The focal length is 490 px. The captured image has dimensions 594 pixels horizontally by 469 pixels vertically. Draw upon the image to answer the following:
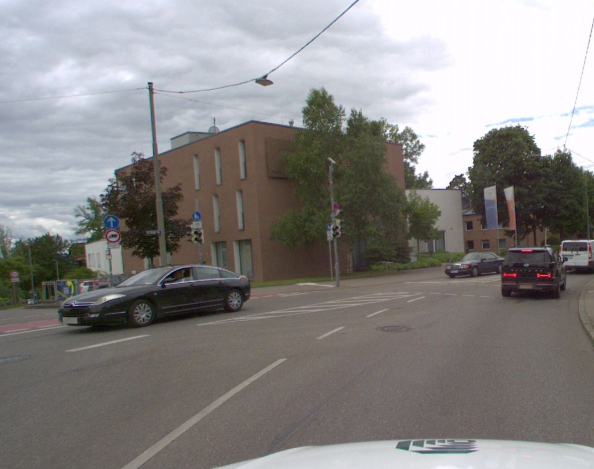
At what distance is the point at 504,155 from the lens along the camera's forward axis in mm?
44849

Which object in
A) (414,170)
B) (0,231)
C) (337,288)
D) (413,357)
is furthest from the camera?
(414,170)

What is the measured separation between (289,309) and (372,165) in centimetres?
1663

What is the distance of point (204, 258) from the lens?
37989mm

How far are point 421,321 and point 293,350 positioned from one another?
389 cm

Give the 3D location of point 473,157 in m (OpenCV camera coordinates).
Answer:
(17.73, -7.84, 46.85)

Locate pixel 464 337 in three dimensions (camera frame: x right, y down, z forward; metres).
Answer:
(3.06, 1.86, 8.46)

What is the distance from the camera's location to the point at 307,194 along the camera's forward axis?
101ft

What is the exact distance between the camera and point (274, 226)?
30.7 m

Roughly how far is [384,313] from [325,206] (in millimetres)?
17493

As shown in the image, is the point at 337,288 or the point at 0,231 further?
the point at 0,231

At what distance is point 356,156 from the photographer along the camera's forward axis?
99.1 feet

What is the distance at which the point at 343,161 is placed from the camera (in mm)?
32856

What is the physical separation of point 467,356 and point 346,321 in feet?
15.2

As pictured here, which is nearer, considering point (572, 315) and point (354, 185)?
point (572, 315)

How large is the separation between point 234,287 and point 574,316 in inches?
376

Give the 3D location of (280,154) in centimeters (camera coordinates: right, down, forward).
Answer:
(-73, -506, 3303)

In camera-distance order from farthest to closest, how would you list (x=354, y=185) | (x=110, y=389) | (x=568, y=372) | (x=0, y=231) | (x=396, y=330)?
1. (x=0, y=231)
2. (x=354, y=185)
3. (x=396, y=330)
4. (x=110, y=389)
5. (x=568, y=372)

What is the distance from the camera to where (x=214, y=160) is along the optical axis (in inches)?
1425

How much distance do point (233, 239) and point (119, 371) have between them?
88.8 feet

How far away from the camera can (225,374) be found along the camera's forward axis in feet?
22.8

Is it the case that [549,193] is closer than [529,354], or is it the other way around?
[529,354]

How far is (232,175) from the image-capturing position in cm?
3441
